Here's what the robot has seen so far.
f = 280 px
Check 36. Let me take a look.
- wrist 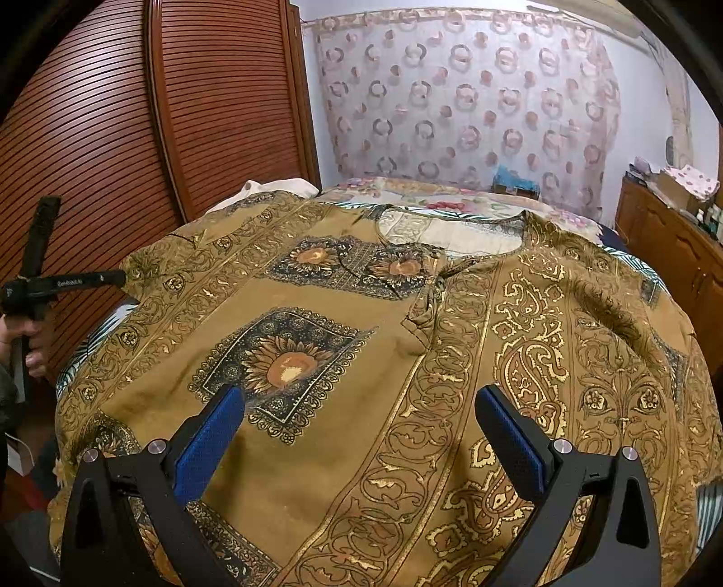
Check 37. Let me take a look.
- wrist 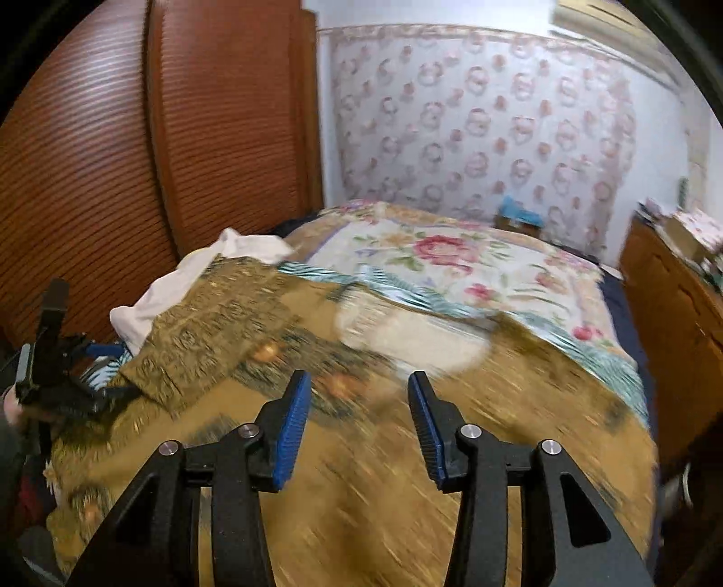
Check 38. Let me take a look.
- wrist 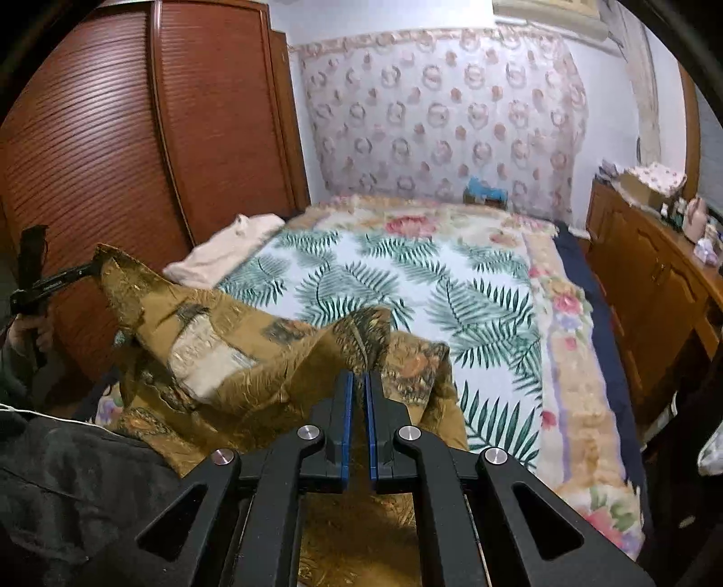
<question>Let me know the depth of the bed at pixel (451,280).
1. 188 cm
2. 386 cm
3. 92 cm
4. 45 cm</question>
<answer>4. 45 cm</answer>
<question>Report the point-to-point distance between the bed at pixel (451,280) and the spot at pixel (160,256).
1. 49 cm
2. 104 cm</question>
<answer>2. 104 cm</answer>
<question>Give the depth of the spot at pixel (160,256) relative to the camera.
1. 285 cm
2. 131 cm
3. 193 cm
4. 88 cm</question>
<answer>4. 88 cm</answer>
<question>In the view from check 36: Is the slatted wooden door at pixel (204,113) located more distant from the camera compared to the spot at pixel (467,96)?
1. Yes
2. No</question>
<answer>2. No</answer>
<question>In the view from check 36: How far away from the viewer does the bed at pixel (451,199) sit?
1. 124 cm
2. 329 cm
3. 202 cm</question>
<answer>1. 124 cm</answer>
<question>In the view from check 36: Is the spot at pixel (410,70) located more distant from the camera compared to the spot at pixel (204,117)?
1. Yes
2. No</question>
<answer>1. Yes</answer>
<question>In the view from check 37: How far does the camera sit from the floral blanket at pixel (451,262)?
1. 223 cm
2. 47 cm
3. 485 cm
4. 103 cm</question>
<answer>4. 103 cm</answer>
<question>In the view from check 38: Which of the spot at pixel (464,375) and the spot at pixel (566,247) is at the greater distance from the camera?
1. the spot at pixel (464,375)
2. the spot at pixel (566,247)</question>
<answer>2. the spot at pixel (566,247)</answer>
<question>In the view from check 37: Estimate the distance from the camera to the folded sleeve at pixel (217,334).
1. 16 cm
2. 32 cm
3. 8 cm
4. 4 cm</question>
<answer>2. 32 cm</answer>
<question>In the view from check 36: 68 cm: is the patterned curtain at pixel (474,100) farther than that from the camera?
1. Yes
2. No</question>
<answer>1. Yes</answer>
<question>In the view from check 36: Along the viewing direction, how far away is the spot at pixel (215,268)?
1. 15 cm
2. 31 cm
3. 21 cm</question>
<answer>2. 31 cm</answer>
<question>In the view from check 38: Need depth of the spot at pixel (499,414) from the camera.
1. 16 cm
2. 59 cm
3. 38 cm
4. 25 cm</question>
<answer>4. 25 cm</answer>
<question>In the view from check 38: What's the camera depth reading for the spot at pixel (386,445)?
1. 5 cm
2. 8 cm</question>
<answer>2. 8 cm</answer>
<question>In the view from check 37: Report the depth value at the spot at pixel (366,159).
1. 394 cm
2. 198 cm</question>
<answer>2. 198 cm</answer>
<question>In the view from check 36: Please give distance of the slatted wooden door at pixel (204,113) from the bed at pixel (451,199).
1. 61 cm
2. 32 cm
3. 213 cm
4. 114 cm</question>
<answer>4. 114 cm</answer>
